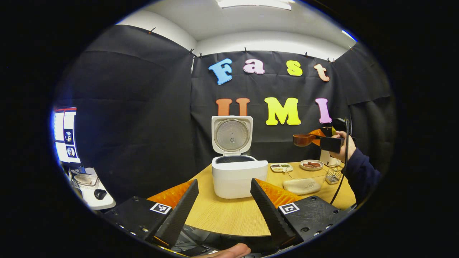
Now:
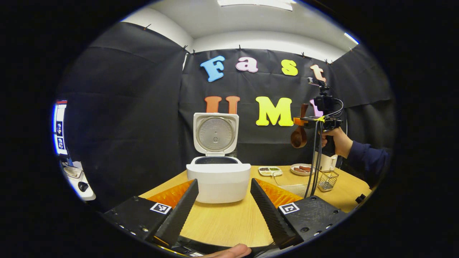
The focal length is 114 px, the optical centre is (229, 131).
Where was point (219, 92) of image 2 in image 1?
[229, 95]
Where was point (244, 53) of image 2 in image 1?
[250, 55]
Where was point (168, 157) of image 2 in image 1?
[183, 158]
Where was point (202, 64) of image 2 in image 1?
[210, 67]
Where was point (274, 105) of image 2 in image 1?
[282, 105]
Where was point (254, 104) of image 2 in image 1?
[263, 104]
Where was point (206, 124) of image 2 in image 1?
[223, 126]
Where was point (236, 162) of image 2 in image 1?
[252, 159]
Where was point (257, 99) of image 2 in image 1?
[266, 100]
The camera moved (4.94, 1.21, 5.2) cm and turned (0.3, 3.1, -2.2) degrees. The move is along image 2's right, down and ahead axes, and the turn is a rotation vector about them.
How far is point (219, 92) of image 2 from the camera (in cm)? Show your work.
Match in image 1: (229, 95)
Lens distortion: too large to triangulate
Estimated depth ~ 98.6 cm
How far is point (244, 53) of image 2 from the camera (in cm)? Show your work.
Match in image 1: (250, 55)
Lens distortion: too large to triangulate
Estimated depth ~ 93.4 cm
